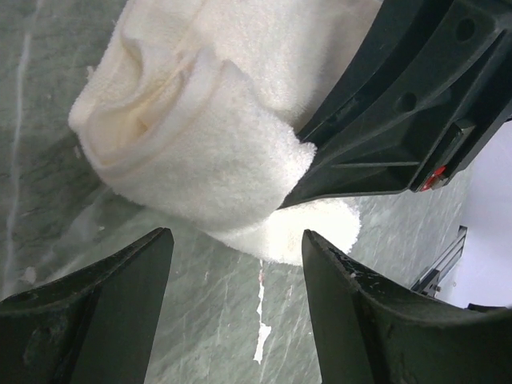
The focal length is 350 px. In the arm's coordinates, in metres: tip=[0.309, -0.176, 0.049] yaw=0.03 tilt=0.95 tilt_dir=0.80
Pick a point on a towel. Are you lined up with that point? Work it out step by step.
Towel: at (218, 71)
Spot straight below the gripper: (200, 220)
Gap right in the image ≈ 0.006 m
Gap up in the image ≈ 0.068 m
Image right, in the arm's axes = (cos(yaw), sin(yaw)) = (cos(0.03), sin(0.03)) = (1.000, 0.030)
Image up, in the arm's axes = (-sin(yaw), cos(yaw)) = (-0.030, 1.000)
Move = gap right × image right + gap up × image up = 0.006 × (1.000, 0.030) + 0.068 × (-0.030, 1.000) = (0.004, 0.068) m
Goal = tip + move = (0.309, -0.176) + (0.004, 0.068) = (0.313, -0.108) m
Length of the move = √(0.004² + 0.068²) = 0.068 m
Lined up (within 0.02 m)? 0.068 ≥ 0.02, so no
